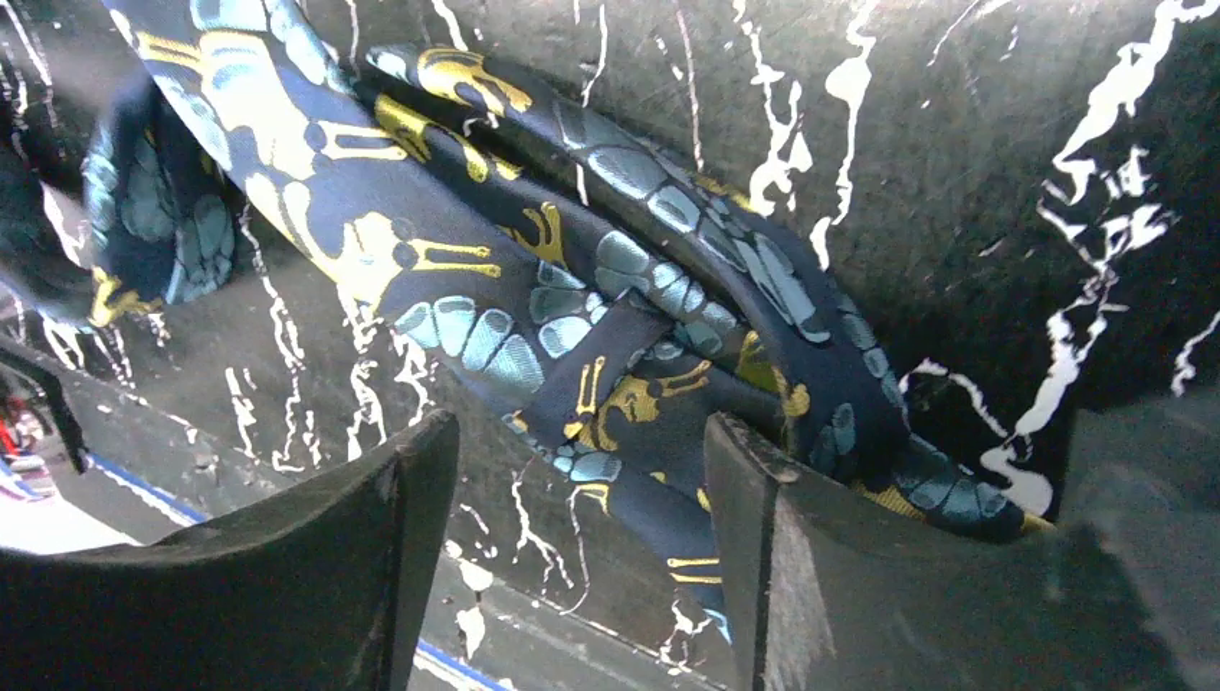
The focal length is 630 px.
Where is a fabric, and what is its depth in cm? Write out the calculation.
Location: (629, 313)
Edge pixels: (464, 380), (664, 154)
Apparent size = sqrt((664 - 464)^2 + (380 - 154)^2) = 302 px
Real size: about 6.6 cm
Depth = focal length * real size / apparent size = 630 * 6.6 / 302 = 13.8 cm
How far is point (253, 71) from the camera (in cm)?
13.5
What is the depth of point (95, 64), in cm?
20.7
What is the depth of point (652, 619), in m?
0.20
